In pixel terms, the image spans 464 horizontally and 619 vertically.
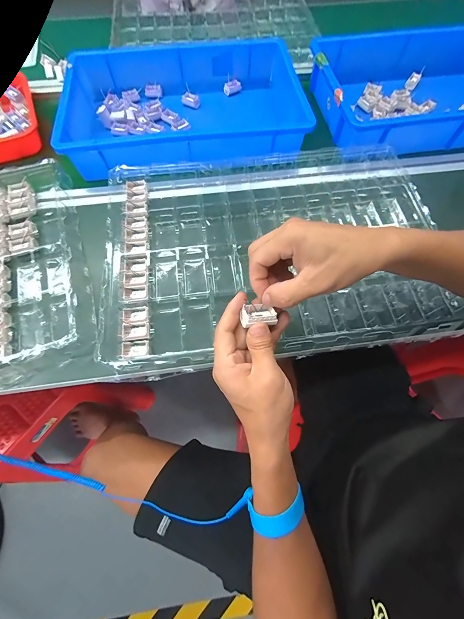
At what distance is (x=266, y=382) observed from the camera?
24.4 cm

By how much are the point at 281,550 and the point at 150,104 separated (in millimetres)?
772

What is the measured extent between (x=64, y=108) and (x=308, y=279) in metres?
0.531

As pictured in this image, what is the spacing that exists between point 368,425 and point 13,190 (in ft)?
2.250

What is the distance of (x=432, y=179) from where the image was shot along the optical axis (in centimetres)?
50.9

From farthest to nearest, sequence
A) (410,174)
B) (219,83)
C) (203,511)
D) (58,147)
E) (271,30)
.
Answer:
(271,30) → (219,83) → (410,174) → (58,147) → (203,511)

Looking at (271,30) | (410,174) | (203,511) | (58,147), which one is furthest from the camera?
(271,30)

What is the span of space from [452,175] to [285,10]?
656 mm

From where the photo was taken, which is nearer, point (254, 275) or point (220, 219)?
point (254, 275)

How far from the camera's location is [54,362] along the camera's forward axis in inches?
13.80

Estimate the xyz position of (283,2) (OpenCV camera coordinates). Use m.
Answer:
(0.140, -0.841, 0.752)

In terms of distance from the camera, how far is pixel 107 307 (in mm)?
378

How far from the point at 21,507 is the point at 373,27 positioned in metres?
2.021

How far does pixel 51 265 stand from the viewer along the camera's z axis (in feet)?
1.367

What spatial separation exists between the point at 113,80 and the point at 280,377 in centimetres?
71.7

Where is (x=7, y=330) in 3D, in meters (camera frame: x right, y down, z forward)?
(-0.298, 0.028, 0.364)

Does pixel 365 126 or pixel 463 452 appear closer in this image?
pixel 463 452

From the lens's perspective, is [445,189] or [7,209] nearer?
[7,209]

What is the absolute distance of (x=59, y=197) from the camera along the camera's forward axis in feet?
1.527

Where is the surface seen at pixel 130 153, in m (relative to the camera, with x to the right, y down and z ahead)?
(-0.174, -0.269, 0.471)

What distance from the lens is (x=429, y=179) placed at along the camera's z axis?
510 millimetres

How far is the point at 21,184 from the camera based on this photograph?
0.464 metres

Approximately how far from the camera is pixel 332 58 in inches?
23.51
